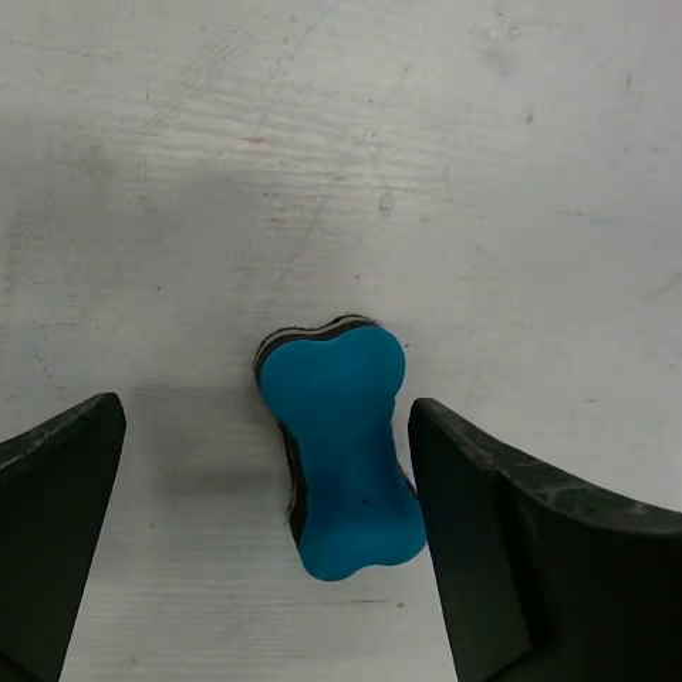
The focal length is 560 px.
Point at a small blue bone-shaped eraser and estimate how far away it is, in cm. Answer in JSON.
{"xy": [330, 380], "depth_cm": 14.5}
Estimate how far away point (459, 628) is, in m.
0.111
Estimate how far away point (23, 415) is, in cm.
15.7
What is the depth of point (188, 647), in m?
0.182
